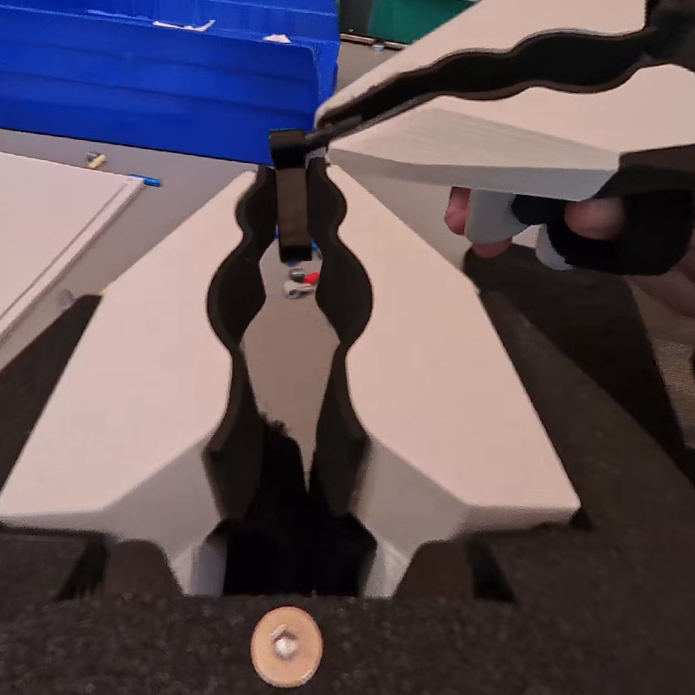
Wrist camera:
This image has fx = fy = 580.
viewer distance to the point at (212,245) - 104 millimeters.
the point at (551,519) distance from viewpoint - 71 millimeters.
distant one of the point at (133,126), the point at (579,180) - The point at (133,126).
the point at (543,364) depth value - 88 millimeters.
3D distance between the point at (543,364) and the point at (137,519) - 58 millimeters.
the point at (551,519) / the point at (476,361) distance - 24 millimeters.
